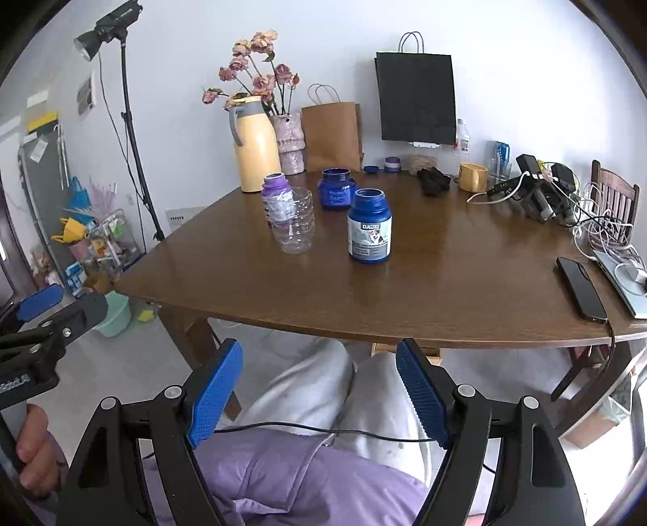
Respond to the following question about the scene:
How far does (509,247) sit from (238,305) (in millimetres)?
475

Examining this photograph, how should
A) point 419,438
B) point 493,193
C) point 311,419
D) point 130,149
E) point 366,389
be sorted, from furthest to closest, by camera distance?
point 130,149, point 493,193, point 366,389, point 311,419, point 419,438

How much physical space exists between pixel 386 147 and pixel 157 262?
833mm

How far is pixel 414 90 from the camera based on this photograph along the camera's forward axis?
23.07 inches

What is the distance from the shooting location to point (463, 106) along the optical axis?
24.71 inches

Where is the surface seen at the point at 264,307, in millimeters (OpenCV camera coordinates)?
(-71, 41, 305)

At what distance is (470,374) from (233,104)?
1362mm

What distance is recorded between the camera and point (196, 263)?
412mm

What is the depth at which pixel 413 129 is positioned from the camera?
0.66 meters

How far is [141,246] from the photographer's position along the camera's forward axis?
62.43 inches

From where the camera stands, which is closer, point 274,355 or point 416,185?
point 416,185

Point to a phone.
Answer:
(580, 293)

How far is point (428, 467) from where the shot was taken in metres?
0.25

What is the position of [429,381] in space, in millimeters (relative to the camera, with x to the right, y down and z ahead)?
(41, 41, 83)

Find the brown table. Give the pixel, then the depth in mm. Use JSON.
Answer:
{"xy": [445, 291], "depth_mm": 295}

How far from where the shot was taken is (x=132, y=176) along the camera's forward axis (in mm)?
1216

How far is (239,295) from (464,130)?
34.41 inches

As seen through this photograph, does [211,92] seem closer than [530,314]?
No

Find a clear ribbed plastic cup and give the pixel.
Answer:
(293,227)

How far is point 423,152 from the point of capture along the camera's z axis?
74.7 centimetres
